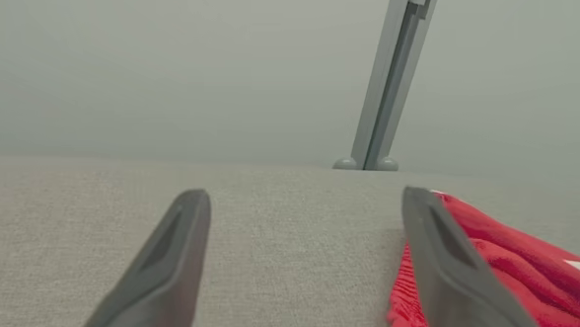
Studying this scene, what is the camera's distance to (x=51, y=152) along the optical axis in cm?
66.3

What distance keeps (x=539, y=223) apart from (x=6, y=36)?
0.61 m

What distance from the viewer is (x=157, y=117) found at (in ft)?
2.21

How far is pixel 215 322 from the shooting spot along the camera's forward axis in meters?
0.25

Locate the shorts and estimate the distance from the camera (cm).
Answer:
(569, 325), 25.1 cm

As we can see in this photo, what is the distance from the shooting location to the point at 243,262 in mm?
292

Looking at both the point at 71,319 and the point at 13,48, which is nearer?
the point at 71,319

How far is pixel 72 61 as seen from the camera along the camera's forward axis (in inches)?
24.23

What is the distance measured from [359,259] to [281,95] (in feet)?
1.38

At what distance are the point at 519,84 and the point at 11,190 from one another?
72.6 centimetres

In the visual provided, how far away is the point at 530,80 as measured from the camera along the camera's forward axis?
76.9 cm

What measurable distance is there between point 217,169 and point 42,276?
17.8cm

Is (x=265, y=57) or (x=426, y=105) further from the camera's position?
(x=426, y=105)

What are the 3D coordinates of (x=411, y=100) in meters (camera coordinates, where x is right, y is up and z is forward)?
(0.192, 0.100, 0.751)

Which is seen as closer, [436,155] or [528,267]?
[528,267]

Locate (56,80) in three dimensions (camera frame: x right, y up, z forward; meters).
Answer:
(-0.293, 0.105, 0.622)

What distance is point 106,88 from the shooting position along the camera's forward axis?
640 mm

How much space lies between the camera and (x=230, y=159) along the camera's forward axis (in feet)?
2.39
